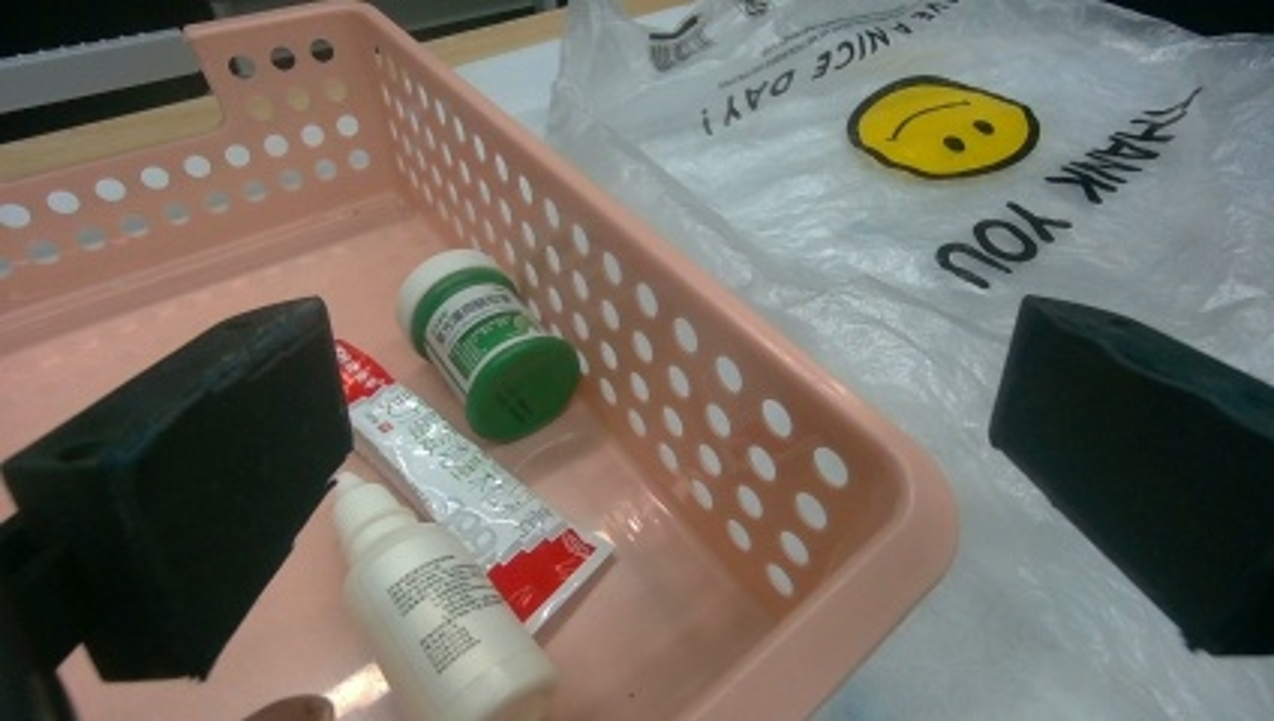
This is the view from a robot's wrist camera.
point-to-point distance the white lid at pixel (461, 259)–the green-capped jar at pixel (506, 365): 0.046m
the green-capped jar est. width: 0.032m
the green-capped jar end-to-end length: 0.066m
